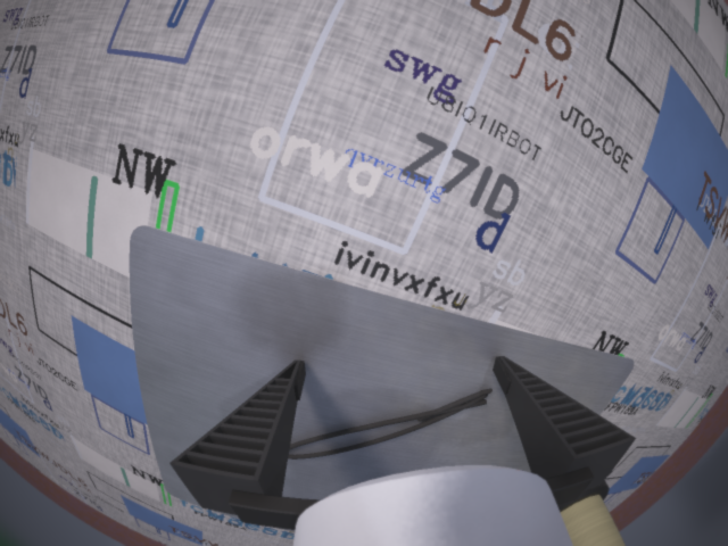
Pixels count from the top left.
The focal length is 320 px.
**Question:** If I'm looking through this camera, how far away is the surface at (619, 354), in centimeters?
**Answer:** 16.0 cm.

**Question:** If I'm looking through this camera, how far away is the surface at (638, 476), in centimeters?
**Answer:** 25.1 cm.

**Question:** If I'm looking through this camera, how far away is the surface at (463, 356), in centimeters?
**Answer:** 15.3 cm.

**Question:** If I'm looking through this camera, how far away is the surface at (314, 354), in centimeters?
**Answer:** 15.0 cm.

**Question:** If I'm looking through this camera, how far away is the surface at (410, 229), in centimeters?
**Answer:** 12.9 cm.

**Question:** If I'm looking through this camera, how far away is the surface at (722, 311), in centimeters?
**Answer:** 15.5 cm.

